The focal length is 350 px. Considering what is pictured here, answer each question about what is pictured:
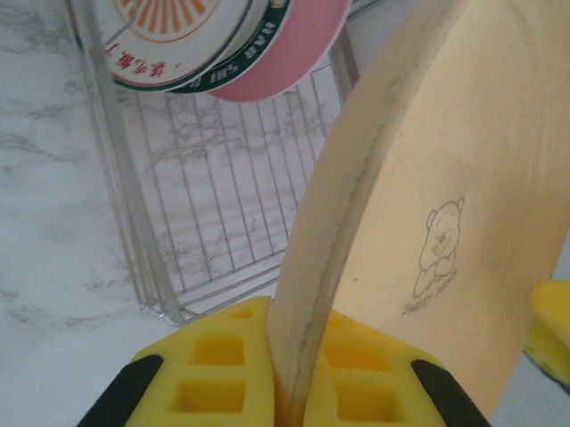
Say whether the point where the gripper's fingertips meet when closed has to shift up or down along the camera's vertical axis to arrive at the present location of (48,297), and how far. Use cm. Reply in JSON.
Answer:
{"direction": "down", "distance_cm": 3.3}

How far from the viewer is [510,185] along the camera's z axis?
0.153 metres

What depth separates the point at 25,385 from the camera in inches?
9.29

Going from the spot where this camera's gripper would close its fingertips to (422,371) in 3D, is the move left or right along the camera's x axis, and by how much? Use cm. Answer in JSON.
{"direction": "right", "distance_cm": 2.3}

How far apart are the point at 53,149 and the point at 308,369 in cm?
29.1

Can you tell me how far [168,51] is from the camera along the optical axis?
25.8 centimetres

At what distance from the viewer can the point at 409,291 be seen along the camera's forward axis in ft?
0.430

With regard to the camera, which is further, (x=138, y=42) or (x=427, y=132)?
(x=138, y=42)

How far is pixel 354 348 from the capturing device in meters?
0.069

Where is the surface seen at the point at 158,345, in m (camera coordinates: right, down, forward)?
(-0.025, 0.026, 0.069)

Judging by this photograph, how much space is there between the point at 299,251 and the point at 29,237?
0.264 m

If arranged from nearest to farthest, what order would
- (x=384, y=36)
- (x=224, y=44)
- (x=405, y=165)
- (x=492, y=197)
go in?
1. (x=405, y=165)
2. (x=492, y=197)
3. (x=224, y=44)
4. (x=384, y=36)

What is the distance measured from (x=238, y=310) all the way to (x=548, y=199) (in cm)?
16.5

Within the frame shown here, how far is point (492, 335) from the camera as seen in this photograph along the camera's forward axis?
0.575 ft

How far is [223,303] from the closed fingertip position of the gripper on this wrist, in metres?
0.285

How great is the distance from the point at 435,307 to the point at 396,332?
26 mm

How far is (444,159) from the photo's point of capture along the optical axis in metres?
0.121

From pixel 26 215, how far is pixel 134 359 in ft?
0.814

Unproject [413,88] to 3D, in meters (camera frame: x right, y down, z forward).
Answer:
(0.021, -0.020, 0.057)

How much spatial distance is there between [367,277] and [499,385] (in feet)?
0.435

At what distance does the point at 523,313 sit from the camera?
0.183 m

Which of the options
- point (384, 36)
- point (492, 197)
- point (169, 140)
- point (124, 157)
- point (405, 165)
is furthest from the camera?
point (384, 36)

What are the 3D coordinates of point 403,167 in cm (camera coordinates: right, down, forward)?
(3.7, -1.4, 10.9)

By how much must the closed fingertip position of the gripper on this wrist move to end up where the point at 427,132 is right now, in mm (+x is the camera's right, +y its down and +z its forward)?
(44, -55, 14)

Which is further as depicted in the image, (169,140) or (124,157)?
(169,140)

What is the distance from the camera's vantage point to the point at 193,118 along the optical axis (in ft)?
1.223

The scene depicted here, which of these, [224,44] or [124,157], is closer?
[124,157]
